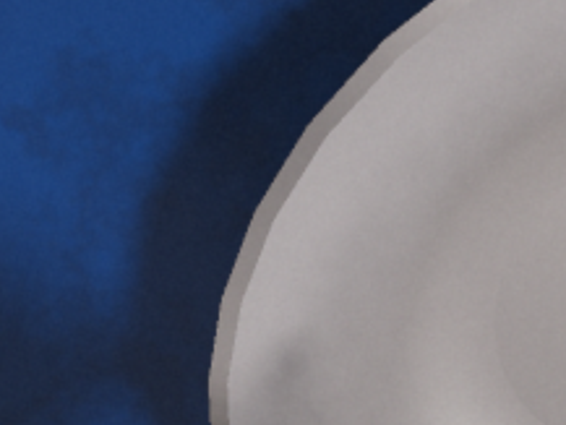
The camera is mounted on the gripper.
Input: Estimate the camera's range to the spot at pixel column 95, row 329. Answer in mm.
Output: 198 millimeters.
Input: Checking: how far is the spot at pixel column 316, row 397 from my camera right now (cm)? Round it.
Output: The depth is 18 centimeters.
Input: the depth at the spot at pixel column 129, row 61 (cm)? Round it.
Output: Somewhere near 17 centimeters.
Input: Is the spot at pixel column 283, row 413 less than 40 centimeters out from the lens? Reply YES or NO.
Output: YES.
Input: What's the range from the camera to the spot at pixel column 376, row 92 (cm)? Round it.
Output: It's 13 centimeters away.
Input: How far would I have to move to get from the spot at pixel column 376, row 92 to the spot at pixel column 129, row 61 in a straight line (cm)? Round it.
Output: roughly 6 centimeters
